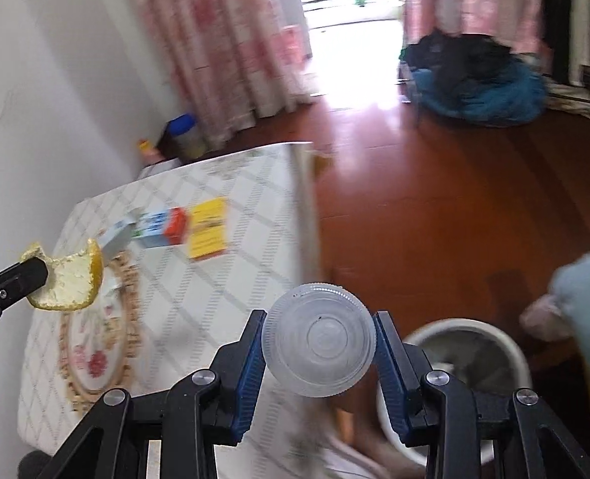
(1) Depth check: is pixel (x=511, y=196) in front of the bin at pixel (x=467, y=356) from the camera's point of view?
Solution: no
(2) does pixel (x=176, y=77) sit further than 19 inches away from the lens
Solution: yes
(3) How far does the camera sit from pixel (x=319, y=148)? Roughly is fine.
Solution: 47 inches
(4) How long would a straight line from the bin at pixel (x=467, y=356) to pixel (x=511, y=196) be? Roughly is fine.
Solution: 25 inches
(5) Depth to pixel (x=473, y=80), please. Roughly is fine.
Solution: 35 inches
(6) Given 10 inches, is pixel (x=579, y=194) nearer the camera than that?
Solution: no
